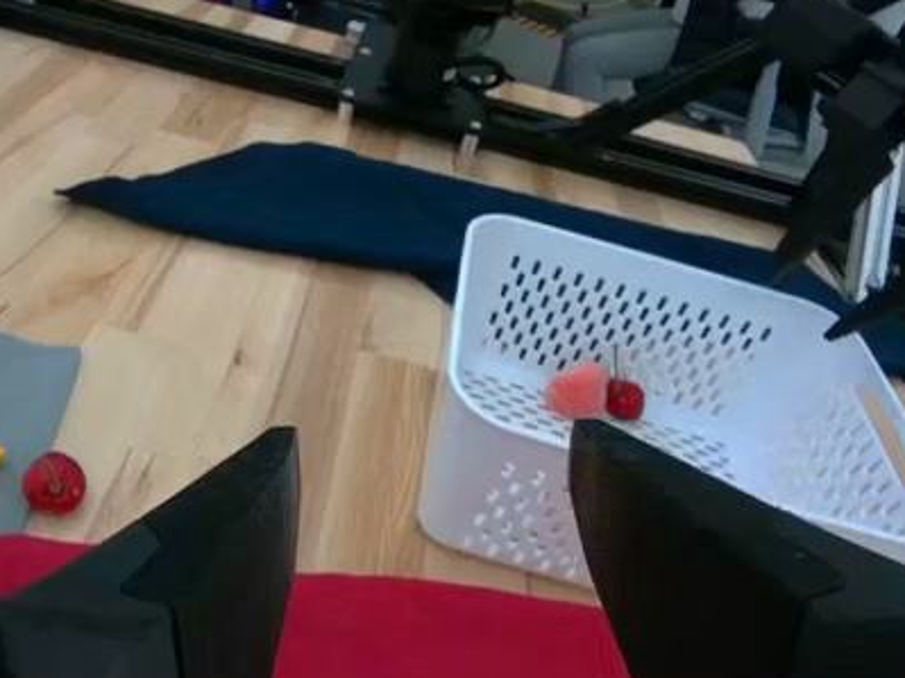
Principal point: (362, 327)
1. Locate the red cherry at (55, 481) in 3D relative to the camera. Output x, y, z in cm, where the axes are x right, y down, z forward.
(-11.7, 5.9, 27.8)
